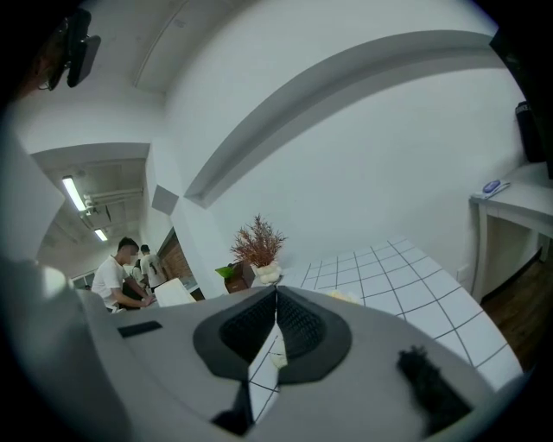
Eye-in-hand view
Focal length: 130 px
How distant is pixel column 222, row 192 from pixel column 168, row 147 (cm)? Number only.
75.6
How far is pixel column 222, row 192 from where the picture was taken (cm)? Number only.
88.3
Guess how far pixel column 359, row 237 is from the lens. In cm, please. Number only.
52.4
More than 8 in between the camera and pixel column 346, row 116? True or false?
true
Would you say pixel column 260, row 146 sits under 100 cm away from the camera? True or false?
true
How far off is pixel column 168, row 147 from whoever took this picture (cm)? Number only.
87.0
